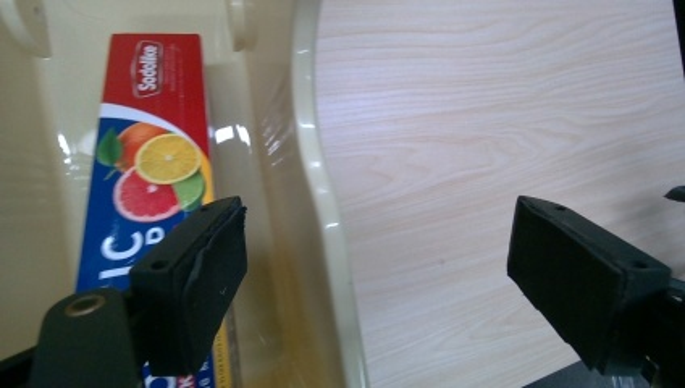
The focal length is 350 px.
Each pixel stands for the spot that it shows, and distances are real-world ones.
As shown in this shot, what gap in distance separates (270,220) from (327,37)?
161 millimetres

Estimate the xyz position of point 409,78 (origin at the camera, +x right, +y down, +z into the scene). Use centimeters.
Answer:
(6.1, -10.7, 32.3)

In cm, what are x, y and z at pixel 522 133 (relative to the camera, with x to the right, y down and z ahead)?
(18.7, -6.3, 36.2)

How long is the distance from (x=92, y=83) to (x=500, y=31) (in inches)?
14.35

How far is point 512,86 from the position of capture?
0.359m

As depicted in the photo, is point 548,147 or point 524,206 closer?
point 524,206

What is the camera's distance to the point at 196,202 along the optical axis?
0.160 metres

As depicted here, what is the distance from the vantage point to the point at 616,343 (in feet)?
0.223

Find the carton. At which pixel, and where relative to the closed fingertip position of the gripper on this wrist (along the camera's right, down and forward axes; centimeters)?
(154, 154), offset (-10.0, -2.7, 5.5)

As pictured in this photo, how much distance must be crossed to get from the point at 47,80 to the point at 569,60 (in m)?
0.480

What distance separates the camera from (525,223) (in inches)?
3.64

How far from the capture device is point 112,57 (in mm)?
201

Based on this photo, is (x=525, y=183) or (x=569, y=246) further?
(x=525, y=183)

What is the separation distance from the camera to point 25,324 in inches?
7.30

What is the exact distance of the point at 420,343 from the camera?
12.85 inches

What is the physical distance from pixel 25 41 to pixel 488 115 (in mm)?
373

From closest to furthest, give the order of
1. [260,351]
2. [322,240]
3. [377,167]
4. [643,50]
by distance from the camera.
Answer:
[322,240], [260,351], [377,167], [643,50]

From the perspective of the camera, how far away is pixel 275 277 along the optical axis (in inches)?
11.09
